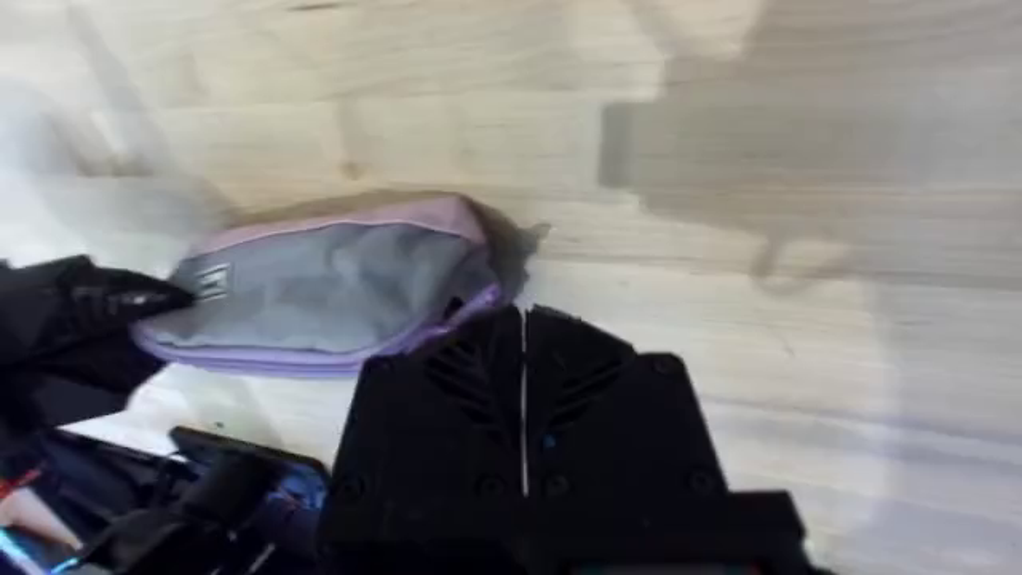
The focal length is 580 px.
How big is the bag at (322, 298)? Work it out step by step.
True span: about 22.3 cm
Endpoints: (133, 328), (521, 267)
Span in pixels = sqrt((521 - 133)^2 + (328 - 267)^2) = 393 px
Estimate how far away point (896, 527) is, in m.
0.33
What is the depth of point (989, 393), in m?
0.27
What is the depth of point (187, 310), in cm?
33.4
